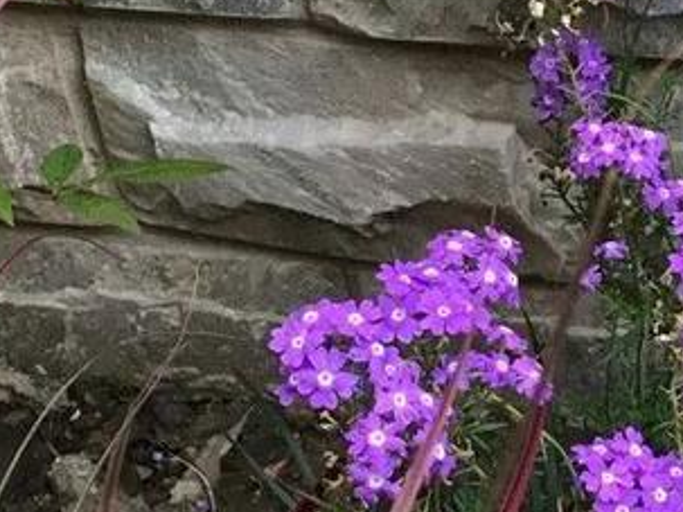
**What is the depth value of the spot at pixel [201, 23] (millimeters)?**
That's 911 millimeters.

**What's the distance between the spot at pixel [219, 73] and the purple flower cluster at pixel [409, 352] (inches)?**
Looks like 8.4 inches.

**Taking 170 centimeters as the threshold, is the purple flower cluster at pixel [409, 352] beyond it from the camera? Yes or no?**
no

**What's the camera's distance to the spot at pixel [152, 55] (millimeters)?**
Roughly 925 millimeters from the viewpoint.

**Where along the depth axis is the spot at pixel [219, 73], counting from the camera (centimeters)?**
It's about 92.1 centimeters away.

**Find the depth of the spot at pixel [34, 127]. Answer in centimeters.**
95.9 centimeters or so.

